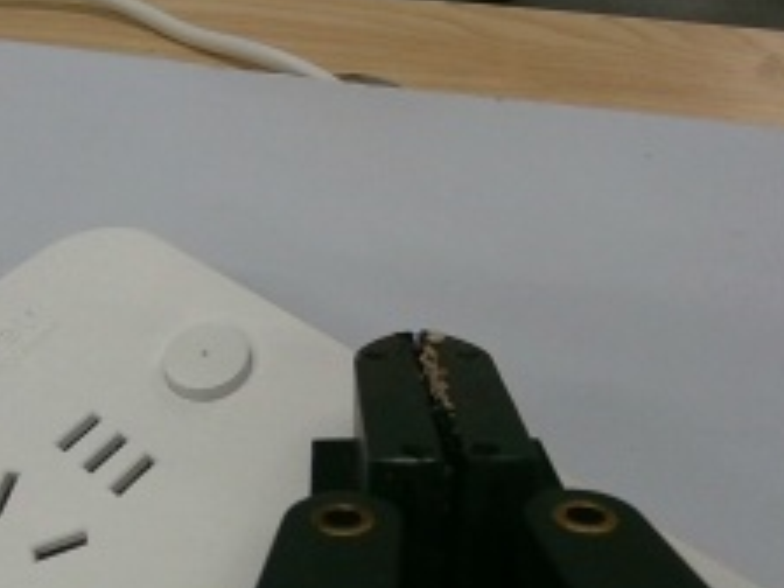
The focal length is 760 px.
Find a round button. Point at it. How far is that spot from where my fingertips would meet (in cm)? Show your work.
Where the fingertips would meet: pixel (405, 432), depth ≈ 11.2 cm
Round button: pixel (208, 355), depth ≈ 12.3 cm
Forward = object depth - fingertip depth = 12.3 - 11.2 = 1.1 cm
Right of the fingertips ≈ -3.1 cm
Down from the fingertips ≈ -1.2 cm
Straight-line distance = √(forward² + right² + down²) = √(1.1² + (-3.1)² + (-1.2)²) = 3.5 cm
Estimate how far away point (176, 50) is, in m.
0.29
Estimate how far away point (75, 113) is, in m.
0.23
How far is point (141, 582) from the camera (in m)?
0.10
